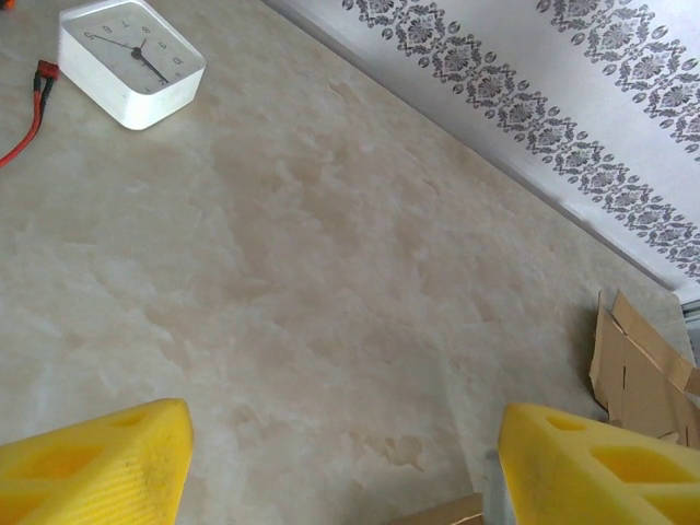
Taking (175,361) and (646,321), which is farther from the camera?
(646,321)

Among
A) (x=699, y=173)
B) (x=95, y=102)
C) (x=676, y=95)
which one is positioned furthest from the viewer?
(x=699, y=173)

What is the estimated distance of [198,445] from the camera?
28.7 centimetres

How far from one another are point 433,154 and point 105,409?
46.0cm

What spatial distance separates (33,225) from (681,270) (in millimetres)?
947

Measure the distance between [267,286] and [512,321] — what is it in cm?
31.0

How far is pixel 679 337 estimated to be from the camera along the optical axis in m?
0.74

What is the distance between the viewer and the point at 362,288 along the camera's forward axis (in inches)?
16.24

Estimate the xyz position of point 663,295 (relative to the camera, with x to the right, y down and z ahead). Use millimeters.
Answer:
(577, 53, 765)

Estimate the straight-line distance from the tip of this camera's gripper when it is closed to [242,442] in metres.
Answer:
0.24

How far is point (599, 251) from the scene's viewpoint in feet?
2.31

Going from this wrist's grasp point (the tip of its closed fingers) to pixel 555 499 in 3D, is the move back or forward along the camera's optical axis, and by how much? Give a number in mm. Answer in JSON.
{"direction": "back", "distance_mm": 22}

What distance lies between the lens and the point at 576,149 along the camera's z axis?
0.61 metres

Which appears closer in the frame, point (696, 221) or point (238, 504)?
point (238, 504)

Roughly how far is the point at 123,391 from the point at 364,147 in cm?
35.0

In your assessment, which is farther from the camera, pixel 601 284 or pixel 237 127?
pixel 601 284

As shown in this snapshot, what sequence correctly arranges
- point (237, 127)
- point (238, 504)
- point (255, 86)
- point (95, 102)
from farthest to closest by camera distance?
1. point (255, 86)
2. point (237, 127)
3. point (95, 102)
4. point (238, 504)

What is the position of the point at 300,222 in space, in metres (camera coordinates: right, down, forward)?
(-0.040, -0.041, 0.404)

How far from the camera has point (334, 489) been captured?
32.3cm

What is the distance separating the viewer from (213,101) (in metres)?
0.41

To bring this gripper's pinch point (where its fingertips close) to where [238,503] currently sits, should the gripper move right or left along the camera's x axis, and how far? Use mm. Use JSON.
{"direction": "left", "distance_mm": 70}

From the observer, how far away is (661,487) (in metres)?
0.06

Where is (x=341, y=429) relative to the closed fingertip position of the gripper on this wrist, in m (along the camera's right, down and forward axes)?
(-0.002, 0.097, 0.252)

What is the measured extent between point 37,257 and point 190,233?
10.4 cm

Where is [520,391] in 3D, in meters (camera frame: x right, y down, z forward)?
(0.196, 0.138, 0.472)

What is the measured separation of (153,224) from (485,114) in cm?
46.9

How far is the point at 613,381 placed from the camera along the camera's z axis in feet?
1.87
